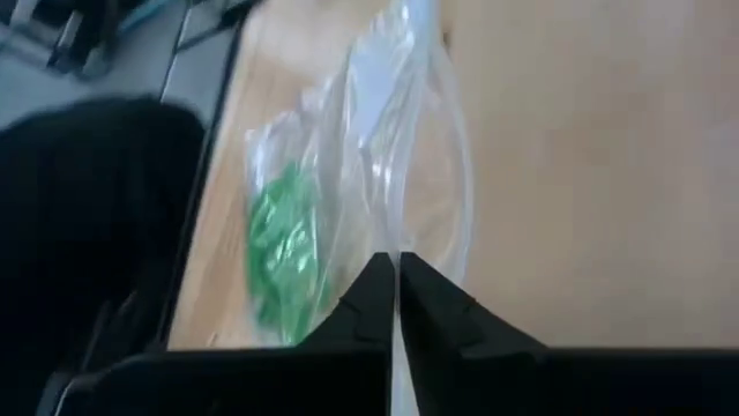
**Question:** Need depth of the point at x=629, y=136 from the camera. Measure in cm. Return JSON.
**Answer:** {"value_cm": 13.1}

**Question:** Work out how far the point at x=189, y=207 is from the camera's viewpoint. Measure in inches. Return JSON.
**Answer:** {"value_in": 11.0}

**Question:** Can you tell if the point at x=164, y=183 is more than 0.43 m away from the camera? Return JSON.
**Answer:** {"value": false}

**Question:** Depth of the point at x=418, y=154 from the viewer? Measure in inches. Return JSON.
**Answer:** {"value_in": 7.1}

